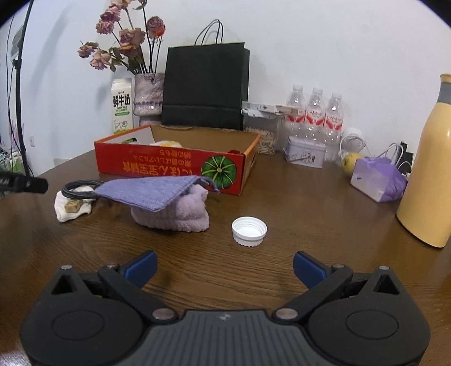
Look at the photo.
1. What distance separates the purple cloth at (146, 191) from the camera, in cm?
21.1
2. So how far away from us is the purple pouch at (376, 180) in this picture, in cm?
37.4
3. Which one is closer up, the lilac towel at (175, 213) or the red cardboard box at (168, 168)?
lilac towel
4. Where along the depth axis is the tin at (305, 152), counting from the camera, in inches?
20.8
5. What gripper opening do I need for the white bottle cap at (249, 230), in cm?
4.1
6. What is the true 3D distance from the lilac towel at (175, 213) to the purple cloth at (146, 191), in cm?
4.1
